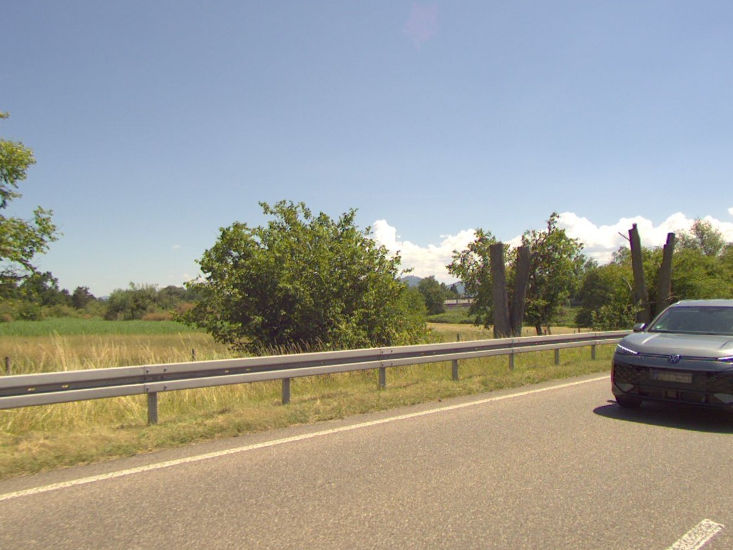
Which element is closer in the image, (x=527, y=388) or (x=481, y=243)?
(x=527, y=388)

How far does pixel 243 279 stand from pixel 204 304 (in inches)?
40.8

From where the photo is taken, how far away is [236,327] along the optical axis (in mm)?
12708

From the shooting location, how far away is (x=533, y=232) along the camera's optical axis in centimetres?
4474

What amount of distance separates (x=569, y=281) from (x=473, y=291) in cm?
690

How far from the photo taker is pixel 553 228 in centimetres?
4444

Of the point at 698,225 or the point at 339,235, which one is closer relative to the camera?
the point at 339,235

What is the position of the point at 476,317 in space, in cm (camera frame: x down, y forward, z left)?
(312, 4521, -814)

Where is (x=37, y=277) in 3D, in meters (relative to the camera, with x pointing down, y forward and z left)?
(0.03, 10.40, 6.20)

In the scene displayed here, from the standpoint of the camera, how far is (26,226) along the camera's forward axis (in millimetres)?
10219

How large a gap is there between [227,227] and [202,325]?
243cm

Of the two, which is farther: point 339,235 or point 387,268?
point 387,268

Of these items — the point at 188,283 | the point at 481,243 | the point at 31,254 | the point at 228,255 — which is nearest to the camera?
the point at 31,254

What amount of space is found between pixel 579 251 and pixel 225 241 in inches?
1427

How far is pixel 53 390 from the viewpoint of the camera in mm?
5545

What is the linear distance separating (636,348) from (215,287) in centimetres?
898

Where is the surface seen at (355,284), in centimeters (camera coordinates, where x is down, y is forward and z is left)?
(27, 1621, 35)

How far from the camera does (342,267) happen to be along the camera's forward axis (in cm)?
1598

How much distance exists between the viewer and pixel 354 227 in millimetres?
15636

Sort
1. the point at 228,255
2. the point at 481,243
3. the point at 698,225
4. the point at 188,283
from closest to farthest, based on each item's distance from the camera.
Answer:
the point at 228,255 < the point at 188,283 < the point at 481,243 < the point at 698,225

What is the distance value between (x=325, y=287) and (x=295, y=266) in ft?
3.07

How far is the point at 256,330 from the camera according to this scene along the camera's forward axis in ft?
45.7

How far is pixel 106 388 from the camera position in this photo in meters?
5.91
